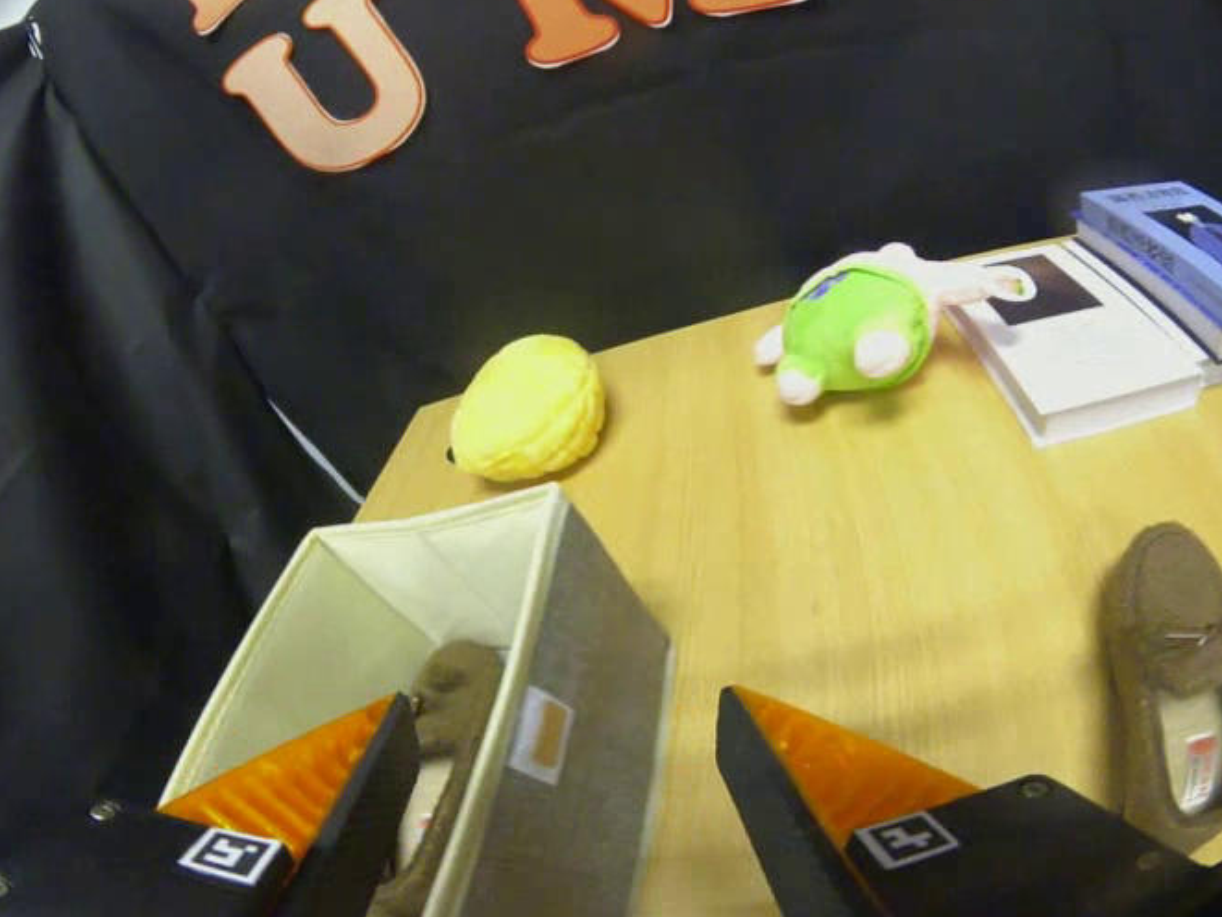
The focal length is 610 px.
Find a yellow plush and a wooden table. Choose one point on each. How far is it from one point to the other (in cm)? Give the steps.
Yellow plush: pixel (529, 407), depth ≈ 53.9 cm
Wooden table: pixel (895, 540), depth ≈ 34.7 cm
Difference in the image plane ≈ 26.9 cm
Depth difference = 53.9 − 34.7 = 19.2 cm
Distance = √(difference in the image plane² + depth difference²) = √(26.9² + 19.2²) = 33.0 cm
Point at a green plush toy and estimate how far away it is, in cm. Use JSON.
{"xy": [860, 328], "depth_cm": 39.7}
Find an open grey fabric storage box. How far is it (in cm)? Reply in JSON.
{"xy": [572, 727], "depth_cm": 22.1}
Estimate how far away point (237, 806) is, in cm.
8.2
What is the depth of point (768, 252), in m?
0.693
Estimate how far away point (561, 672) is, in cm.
22.4
